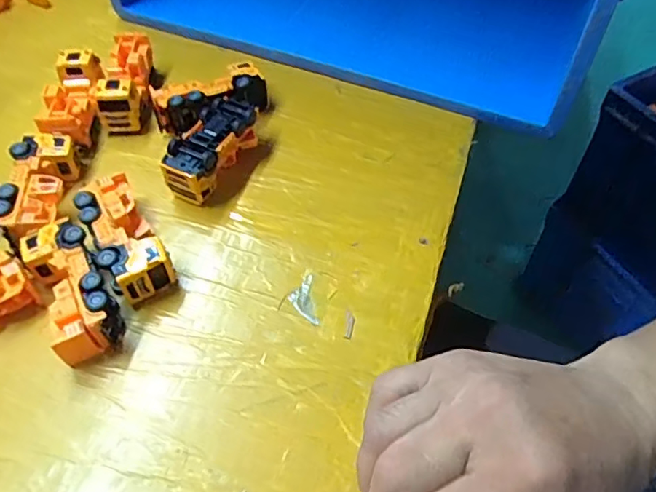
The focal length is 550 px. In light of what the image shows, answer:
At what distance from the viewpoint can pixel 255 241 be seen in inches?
17.17

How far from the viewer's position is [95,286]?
36.8 cm

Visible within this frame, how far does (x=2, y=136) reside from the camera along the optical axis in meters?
0.51

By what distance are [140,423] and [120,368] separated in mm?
43

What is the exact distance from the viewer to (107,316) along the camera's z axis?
36.0 centimetres

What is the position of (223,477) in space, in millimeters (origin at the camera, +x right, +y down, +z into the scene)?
(-63, 140, 329)

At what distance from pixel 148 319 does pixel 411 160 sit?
264 mm

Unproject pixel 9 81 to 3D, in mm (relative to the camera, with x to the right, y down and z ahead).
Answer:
(-329, -170, 564)

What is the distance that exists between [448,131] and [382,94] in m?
0.08

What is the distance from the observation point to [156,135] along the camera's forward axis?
19.99 inches

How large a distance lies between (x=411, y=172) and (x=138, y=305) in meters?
0.26

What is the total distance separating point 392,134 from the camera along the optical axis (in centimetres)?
51.5

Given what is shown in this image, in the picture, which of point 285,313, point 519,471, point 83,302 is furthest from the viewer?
point 285,313

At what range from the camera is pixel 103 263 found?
37.7 centimetres

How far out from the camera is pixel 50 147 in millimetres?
452

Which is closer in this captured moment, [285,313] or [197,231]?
[285,313]

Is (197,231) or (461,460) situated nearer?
(461,460)

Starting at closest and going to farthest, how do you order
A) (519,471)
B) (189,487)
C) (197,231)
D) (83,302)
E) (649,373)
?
(519,471) → (649,373) → (189,487) → (83,302) → (197,231)

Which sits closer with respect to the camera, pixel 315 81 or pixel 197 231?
pixel 197 231

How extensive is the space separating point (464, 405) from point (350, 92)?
1.328ft

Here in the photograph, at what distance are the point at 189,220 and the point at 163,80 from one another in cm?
21.0

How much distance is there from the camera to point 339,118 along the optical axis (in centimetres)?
53.4

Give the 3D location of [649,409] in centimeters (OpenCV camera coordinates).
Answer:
(14.1, 7.2, 24.0)
